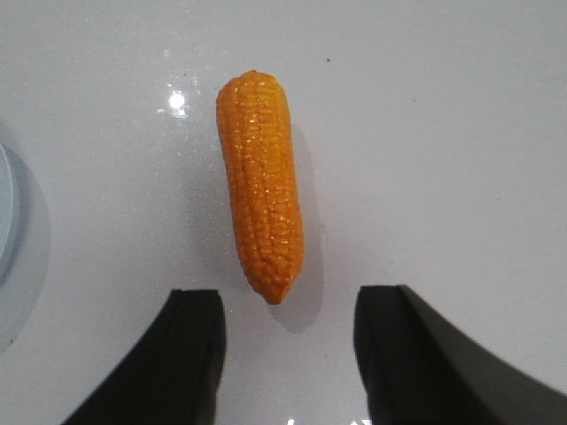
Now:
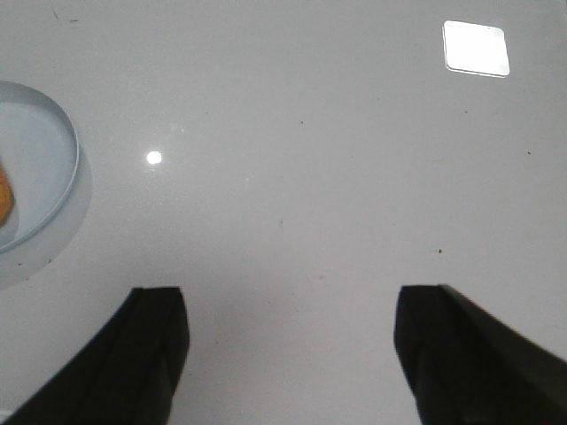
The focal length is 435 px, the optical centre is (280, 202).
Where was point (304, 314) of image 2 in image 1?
hidden
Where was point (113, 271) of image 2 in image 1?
[100, 342]
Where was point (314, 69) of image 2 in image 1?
out of view
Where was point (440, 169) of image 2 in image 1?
[556, 90]
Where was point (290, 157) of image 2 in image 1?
[319, 119]
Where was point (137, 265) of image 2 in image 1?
[131, 327]
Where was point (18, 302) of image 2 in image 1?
out of view
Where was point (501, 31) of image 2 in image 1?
out of view
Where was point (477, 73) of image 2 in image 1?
out of view
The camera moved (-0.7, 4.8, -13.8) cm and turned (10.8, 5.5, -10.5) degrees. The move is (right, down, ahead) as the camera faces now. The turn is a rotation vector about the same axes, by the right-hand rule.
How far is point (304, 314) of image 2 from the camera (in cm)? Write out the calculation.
Match in image 1: hidden, so can't triangulate
Depth by eye ≈ 36.6 cm
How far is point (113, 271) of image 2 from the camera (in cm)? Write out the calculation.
Match in image 1: (100, 342)
Lens distortion: small
Without the rotation = (100, 342) rotated by (-10.8, -5.5, 10.5) degrees = (-2, 404)
Parallax in y = 404 - 271 = 133 px
Pixels from centre = 404 - 202 = 202 px
Depth = (focal length · move down - pixels from centre · move ahead) / parallax = (435 · 4.8 - 202 · (-13.8)) / 133 = (2088 - (-2787.6)) / 133 = 4875.6 / 133 = 36.7 cm
